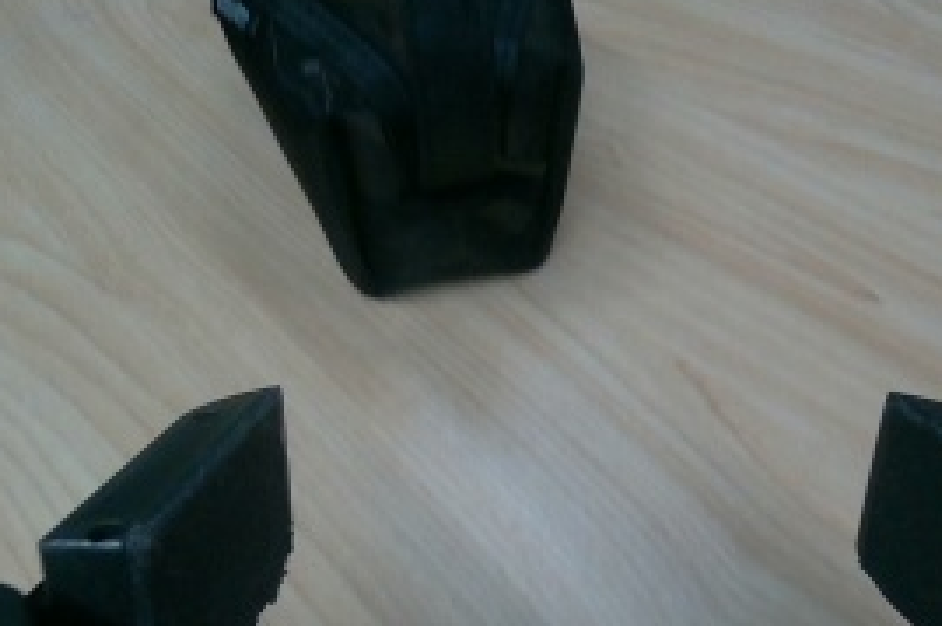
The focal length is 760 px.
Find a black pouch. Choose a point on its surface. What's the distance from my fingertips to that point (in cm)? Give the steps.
Where the fingertips would meet: at (559, 445), depth ~ 11.2 cm
Black pouch: at (414, 78), depth ~ 16.5 cm
Forward = object depth - fingertip depth = 16.5 - 11.2 = 5.3 cm
Right of the fingertips ~ -2.7 cm
Down from the fingertips ~ -7.7 cm
Total distance = sqrt(forward**2 + right**2 + down**2) = sqrt(5.3**2 + (-2.7)**2 + (-7.7)**2) = 9.7 cm
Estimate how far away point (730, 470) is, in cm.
17.6
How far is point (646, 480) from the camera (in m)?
0.175
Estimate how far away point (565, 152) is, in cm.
19.2
